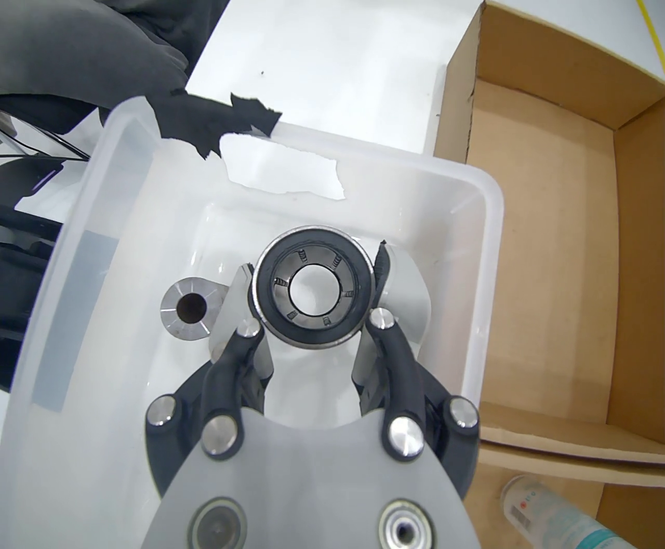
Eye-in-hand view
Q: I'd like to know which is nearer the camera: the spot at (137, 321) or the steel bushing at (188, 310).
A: the steel bushing at (188, 310)
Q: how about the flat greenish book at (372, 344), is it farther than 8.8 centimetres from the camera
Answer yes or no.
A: I don't see the flat greenish book anywhere in the frame.
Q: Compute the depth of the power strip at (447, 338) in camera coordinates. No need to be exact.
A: I can't tell, because I don't see any power strip.
